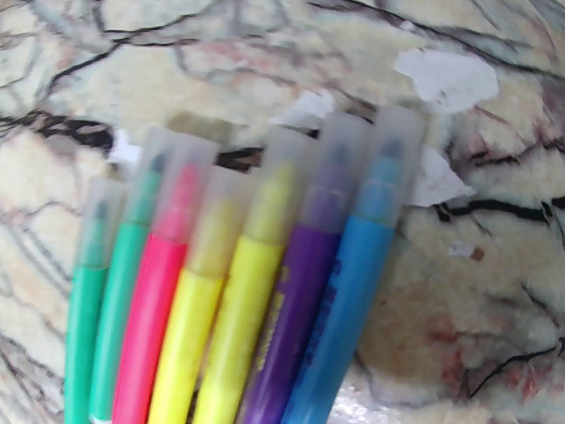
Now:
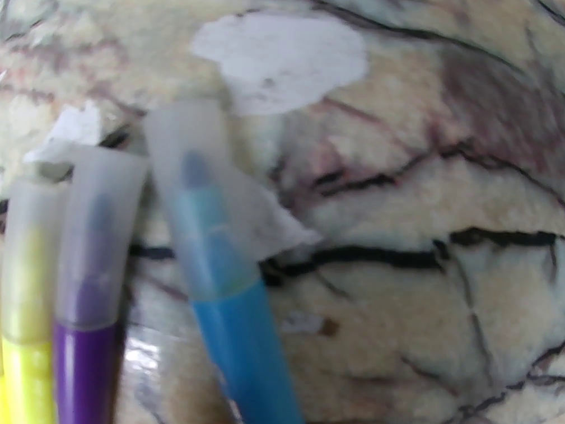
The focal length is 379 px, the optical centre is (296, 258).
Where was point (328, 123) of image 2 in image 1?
[478, 121]
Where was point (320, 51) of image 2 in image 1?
[471, 77]
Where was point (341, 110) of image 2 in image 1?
[485, 114]
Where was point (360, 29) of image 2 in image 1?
[493, 64]
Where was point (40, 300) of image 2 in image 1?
[281, 213]
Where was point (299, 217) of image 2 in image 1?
[462, 178]
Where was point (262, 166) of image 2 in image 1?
[440, 144]
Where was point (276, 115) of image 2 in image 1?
[448, 114]
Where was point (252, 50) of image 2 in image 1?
[432, 73]
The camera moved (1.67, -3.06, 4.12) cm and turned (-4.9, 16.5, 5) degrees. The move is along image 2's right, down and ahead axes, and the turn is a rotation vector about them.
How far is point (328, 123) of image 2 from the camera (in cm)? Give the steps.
Same point in image 1: (478, 121)
Lens distortion: too large to triangulate
Depth by eye: about 7.4 cm
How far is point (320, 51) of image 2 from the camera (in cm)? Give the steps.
Same point in image 1: (471, 77)
Lens distortion: too large to triangulate
Depth by eye: about 7.0 cm
